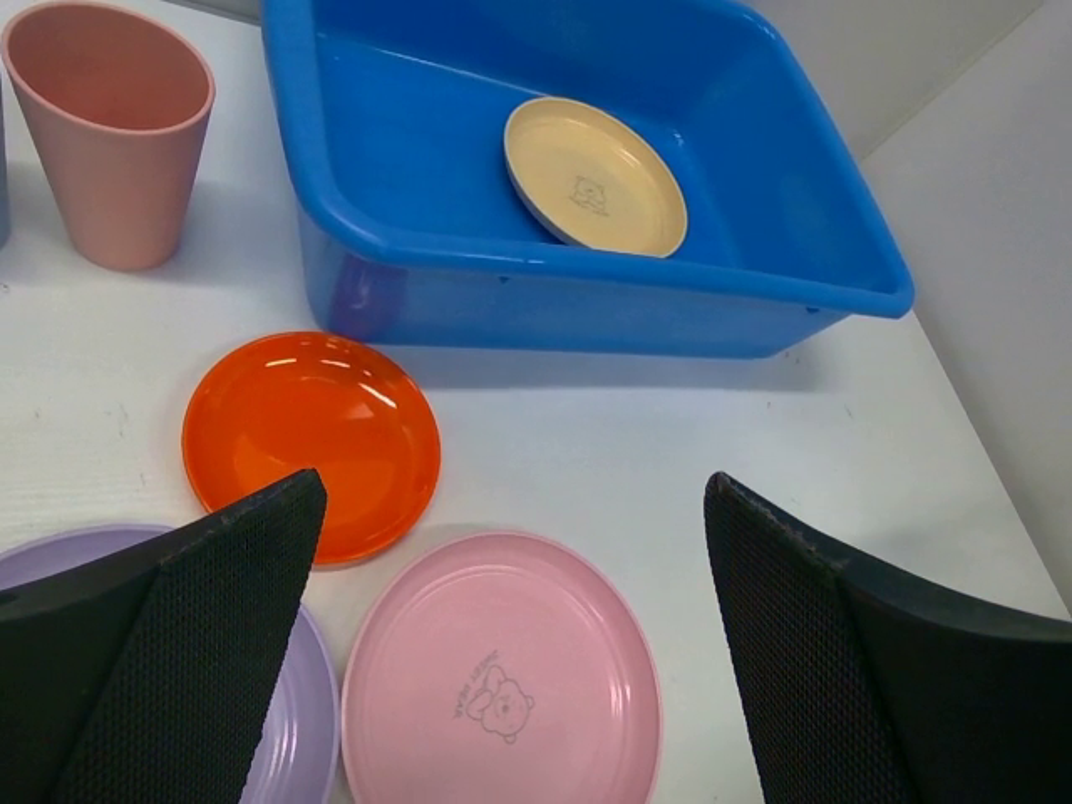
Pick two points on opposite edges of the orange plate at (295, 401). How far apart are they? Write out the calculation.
Actual size: about 15.0 cm
Edges: (200, 385), (430, 498)
Size in pixels = sqrt((430 - 200)^2 + (498 - 385)^2) = 256 px
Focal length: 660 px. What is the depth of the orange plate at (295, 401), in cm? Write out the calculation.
Distance = focal length * actual size / size in pixels = 660 * 15.0 / 256 = 38.7 cm
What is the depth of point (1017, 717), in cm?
5.4
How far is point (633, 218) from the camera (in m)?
0.646
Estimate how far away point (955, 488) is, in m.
0.721
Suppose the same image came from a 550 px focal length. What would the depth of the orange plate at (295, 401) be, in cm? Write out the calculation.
Distance = focal length * actual size / size in pixels = 550 * 15.0 / 256 = 32.2 cm
